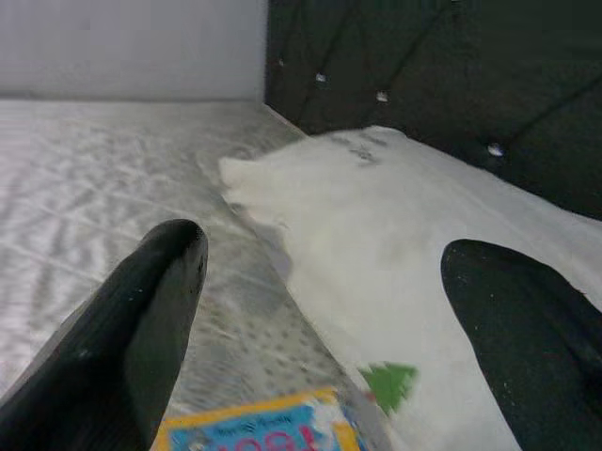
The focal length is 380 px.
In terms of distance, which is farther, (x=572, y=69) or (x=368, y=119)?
(x=368, y=119)

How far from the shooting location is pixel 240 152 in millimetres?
906

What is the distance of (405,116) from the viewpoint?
0.698m

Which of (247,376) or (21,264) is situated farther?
(21,264)

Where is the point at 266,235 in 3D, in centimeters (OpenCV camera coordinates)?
(-4.7, 1.4, 49.2)

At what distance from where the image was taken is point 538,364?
68 millimetres

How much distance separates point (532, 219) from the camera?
34.3cm

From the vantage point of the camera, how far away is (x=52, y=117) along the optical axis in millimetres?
990

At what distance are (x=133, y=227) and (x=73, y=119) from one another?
1.984ft

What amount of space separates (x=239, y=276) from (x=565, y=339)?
0.465 m

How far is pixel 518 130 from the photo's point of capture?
0.506 meters

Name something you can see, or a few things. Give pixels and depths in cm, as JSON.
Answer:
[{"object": "small green scrap", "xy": [389, 385], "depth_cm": 28.3}]

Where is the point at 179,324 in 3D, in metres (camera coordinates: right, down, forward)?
(-0.027, 0.022, 0.083)

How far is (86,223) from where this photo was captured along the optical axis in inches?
22.55

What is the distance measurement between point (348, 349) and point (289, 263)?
13.4 centimetres

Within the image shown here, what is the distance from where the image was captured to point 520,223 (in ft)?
1.106

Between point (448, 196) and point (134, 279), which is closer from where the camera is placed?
point (134, 279)

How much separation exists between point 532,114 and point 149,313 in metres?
0.552
